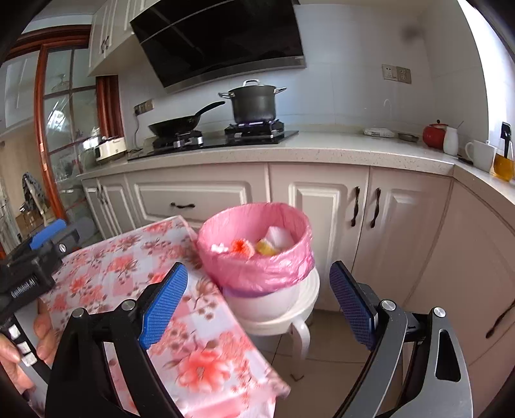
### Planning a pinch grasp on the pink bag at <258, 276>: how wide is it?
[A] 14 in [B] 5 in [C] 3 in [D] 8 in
[D] 8 in

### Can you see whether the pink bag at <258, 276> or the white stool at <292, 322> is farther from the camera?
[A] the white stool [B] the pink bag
[A] the white stool

